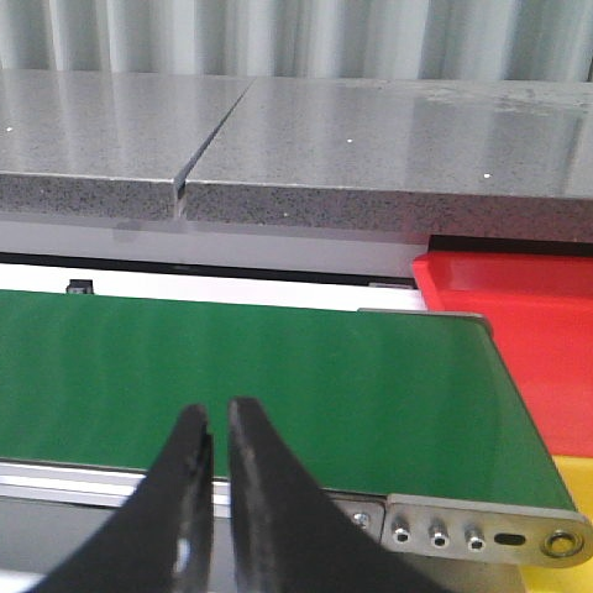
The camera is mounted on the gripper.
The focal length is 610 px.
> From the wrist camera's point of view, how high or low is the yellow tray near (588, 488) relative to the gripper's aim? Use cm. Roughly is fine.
Down 14 cm.
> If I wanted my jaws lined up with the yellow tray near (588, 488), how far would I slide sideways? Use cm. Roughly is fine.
Right 19 cm.
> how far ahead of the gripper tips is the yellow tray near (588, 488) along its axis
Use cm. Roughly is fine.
17 cm.
